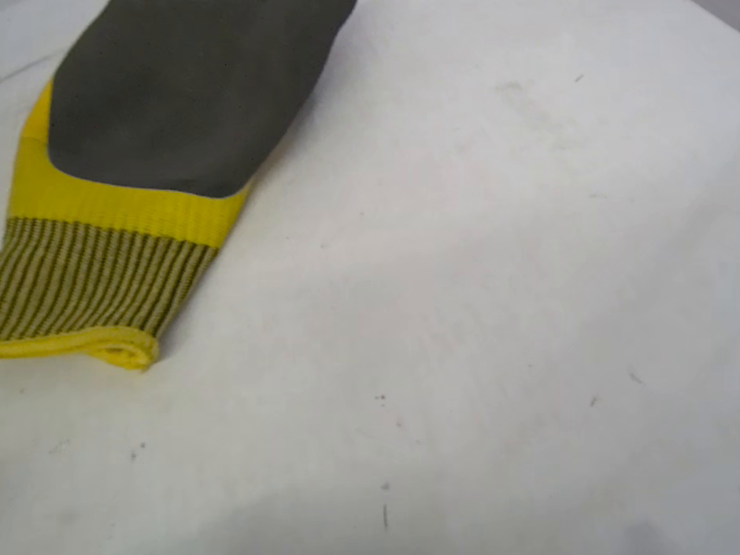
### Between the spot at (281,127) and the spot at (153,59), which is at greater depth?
the spot at (153,59)

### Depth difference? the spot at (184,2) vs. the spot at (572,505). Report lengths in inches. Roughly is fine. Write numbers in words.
five inches

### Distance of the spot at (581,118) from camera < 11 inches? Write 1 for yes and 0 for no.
1

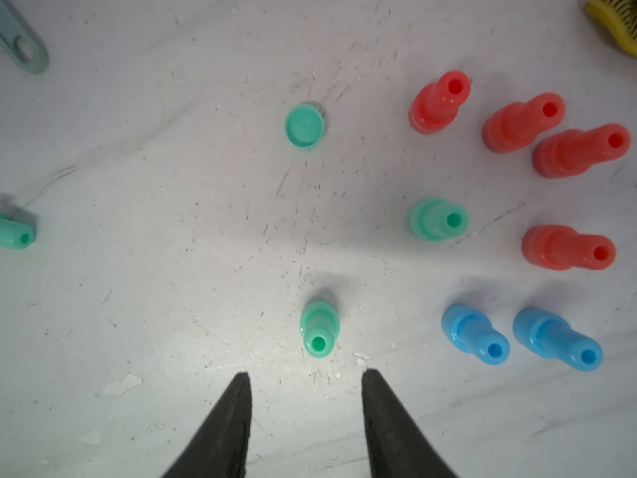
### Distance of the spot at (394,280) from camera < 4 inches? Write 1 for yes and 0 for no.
0

